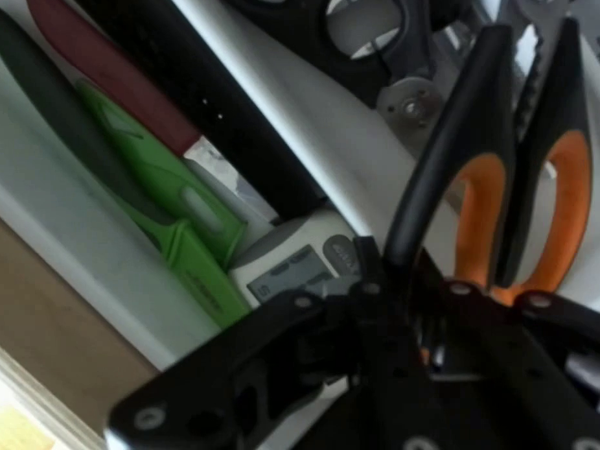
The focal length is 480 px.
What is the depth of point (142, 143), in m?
0.20
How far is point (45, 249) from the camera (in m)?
0.17
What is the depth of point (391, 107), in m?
0.19
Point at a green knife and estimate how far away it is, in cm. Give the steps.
Pixel: (174, 188)
Edge pixels: (80, 96), (236, 247)
Size in pixels = sqrt((236 - 80)**2 + (247 - 96)**2) = 217 px
Actual size ~ 8.8 cm
Distance = focal length * actual size / size in pixels = 480 * 8.8 / 217 = 19.5 cm
